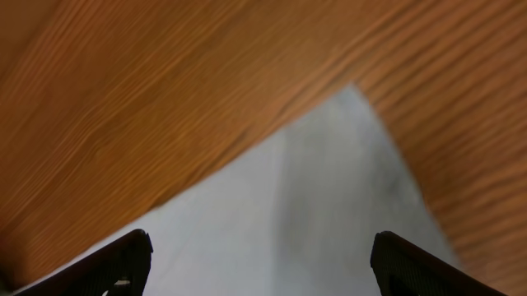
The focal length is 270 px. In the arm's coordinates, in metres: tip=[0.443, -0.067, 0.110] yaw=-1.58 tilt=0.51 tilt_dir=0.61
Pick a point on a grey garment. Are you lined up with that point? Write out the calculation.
Grey garment: at (264, 233)
Going straight down, the gripper lands at: (308, 190)
Offset right in the image ≈ -0.036 m
Offset up in the image ≈ -0.038 m
Image right, in the arm's axes = (cos(yaw), sin(yaw)) = (cos(-1.58), sin(-1.58)) = (-0.009, -1.000)
Image up, in the arm's axes = (-sin(yaw), cos(yaw)) = (1.000, -0.009)
Move = offset right * image right + offset up * image up = -0.036 * (-0.009, -1.000) + (-0.038) * (1.000, -0.009) = (-0.038, 0.036) m
Target = tip + move = (0.443, -0.067) + (-0.038, 0.036) = (0.405, -0.031) m
Length of the move = sqrt((-0.038)^2 + 0.036^2) = 0.052 m
Lined up (within 0.02 m)? 0.052 >= 0.02, so no
